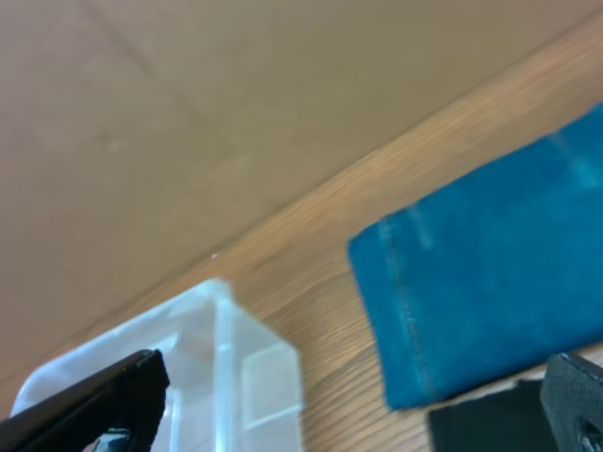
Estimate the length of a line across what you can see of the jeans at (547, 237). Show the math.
Actual span ≈ 17.5 cm
Edges: (512, 153), (591, 341)
Span in pixels = √((591 - 512)² + (341 - 153)²) = 204 px
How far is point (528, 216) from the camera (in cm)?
33.9
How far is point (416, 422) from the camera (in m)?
0.35
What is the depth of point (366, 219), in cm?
50.3
